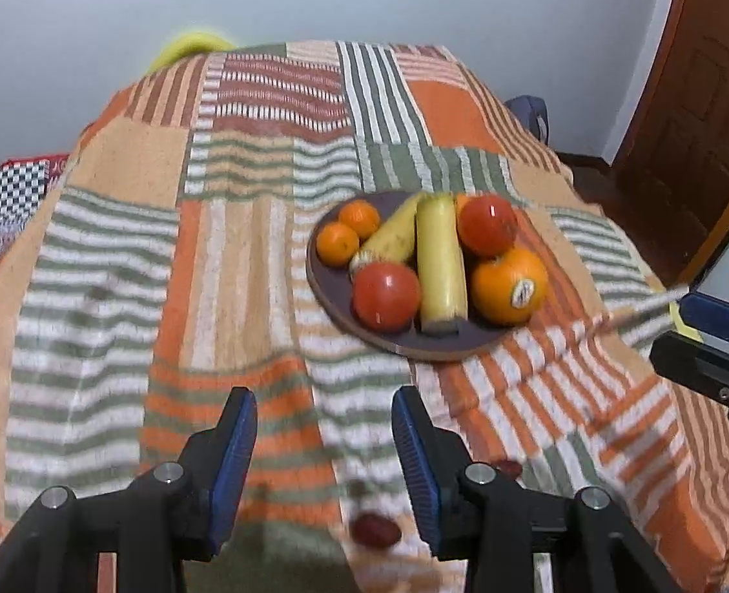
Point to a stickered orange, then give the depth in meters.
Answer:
(509, 283), 0.270 meters

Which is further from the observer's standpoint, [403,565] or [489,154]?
[489,154]

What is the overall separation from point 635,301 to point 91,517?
18.04 inches

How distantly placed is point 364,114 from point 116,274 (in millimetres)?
368

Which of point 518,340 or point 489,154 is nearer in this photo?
point 518,340

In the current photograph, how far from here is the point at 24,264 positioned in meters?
0.225

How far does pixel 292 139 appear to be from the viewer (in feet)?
1.408

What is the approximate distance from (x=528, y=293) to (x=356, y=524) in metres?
0.188

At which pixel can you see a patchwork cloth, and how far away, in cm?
(119, 280), 27.2 cm

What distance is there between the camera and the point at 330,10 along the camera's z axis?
3.403ft

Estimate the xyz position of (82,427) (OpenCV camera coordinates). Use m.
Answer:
(-0.183, 0.088, 0.202)

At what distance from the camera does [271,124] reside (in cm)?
42.7

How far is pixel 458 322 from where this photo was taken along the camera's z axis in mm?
279

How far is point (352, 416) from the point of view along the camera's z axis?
23.8cm

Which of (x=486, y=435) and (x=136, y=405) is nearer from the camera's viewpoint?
(x=136, y=405)

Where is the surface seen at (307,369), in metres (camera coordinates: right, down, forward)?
(-0.036, 0.047, 0.250)

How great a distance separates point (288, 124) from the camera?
0.436 m

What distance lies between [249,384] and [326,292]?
87mm

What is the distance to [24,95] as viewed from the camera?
0.814 m
